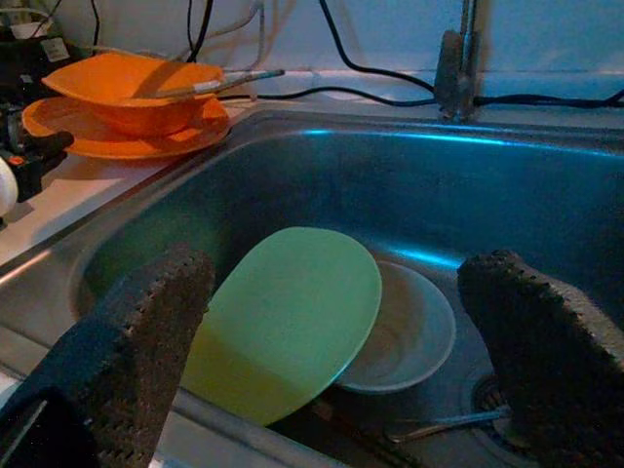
Could you estimate how far the spot at pixel (608, 363) is from the camera?
a. 4.3 inches
b. 2.4 inches
b. 2.4 inches

Which one is closer up, the spot at pixel (385, 234) or the pale bowl at (405, 327)?
a. the spot at pixel (385, 234)
b. the pale bowl at (405, 327)
b. the pale bowl at (405, 327)

The spot at pixel (234, 106) — depth?
a. 14.6 inches
b. 32.8 inches
c. 21.9 inches
d. 9.8 inches
c. 21.9 inches

Of the spot at pixel (32, 157) and the spot at pixel (9, 295), which has the smaller depth?
a. the spot at pixel (32, 157)
b. the spot at pixel (9, 295)
b. the spot at pixel (9, 295)

What's the difference between how far the spot at pixel (59, 52) is and how far the spot at pixel (608, 127) is from the camera?
a. 21.6 inches
b. 11.9 inches
c. 6.5 inches
d. 39.2 inches
b. 11.9 inches

